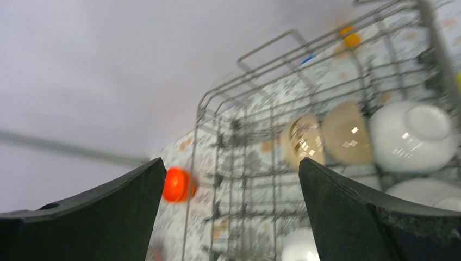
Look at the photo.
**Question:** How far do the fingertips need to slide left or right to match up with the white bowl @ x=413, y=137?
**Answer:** Right by 0.241 metres

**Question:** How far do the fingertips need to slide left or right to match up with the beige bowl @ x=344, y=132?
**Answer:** Right by 0.178 metres

